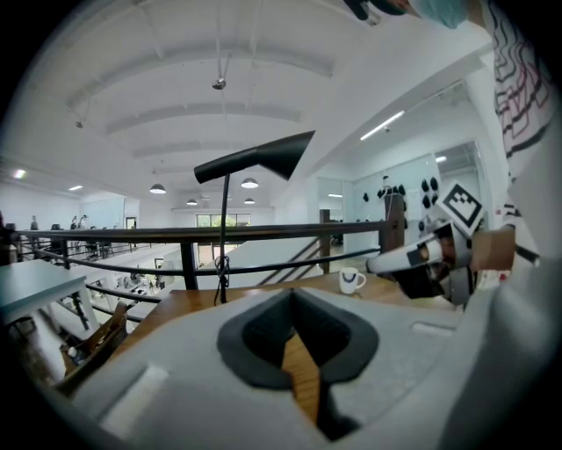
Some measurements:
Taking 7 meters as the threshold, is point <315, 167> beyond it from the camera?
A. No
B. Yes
A. No
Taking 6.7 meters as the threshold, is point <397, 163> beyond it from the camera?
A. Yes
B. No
B. No
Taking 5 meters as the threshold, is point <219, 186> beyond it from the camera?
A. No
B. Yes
B. Yes
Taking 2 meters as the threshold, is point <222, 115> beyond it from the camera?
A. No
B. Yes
B. Yes
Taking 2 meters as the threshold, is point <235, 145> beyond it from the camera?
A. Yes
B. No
A. Yes
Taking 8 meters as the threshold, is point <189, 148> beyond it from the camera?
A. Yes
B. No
B. No
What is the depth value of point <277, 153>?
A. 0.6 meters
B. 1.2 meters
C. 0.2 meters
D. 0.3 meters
D. 0.3 meters
